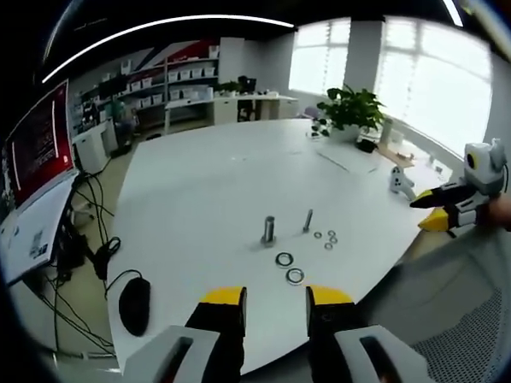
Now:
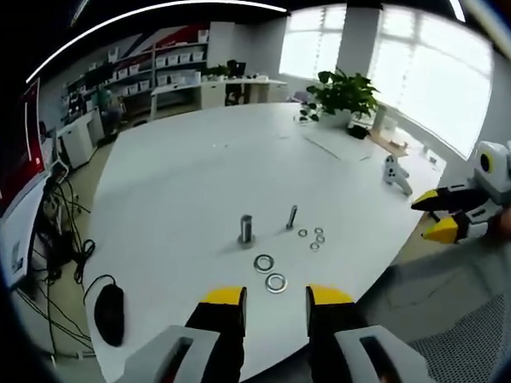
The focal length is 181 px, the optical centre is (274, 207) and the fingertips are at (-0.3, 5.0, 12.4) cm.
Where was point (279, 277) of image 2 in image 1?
[298, 271]
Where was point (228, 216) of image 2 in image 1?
[248, 219]
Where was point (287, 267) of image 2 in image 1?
[305, 263]
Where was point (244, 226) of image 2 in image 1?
[268, 227]
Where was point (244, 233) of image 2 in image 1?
[268, 233]
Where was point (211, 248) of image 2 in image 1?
[236, 246]
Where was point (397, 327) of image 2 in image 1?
[403, 324]
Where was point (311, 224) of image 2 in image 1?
[325, 227]
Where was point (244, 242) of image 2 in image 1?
[267, 241]
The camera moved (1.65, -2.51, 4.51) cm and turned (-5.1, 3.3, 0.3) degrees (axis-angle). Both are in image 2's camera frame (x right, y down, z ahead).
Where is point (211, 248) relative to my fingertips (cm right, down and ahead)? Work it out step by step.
Same point in image 1: (236, 246)
Lens distortion: small
With the camera's turn undone = (236, 246) rotated by (5.1, -3.3, -0.3) degrees = (226, 230)
Disparity in y = 230 − 248 = -18 px
Pixels from centre = 230 − 207 = 23 px
Depth = (focal length × move down − pixels from centre × move ahead) / disparity = (181 × (-2.51) − 23 × 4.51) / (-18) = (-454.31 − 103.73) / (-18) = -558.04 / (-18) = 31.0 cm
Right of the camera ≈ -11.6 cm
Down from the camera ≈ 7.5 cm
Offset = (right, down, depth) − fingertips = (-11.6, 7.5, 31.0) − (-0.3, 5.0, 12.4) = (-11.3, 2.5, 18.6) cm
Between the fingers? no
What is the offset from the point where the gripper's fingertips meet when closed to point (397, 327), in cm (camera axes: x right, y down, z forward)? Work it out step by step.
Same point in image 1: (403, 324)
Lens distortion: too large to triangulate
Depth ≈ 18.9 cm
Right of the camera ≈ 19.6 cm
Down from the camera ≈ 19.3 cm
Offset = (right, down, depth) − fingertips = (19.6, 19.3, 18.9) − (-0.3, 5.0, 12.4) = (19.9, 14.3, 6.5) cm
Between the fingers? no
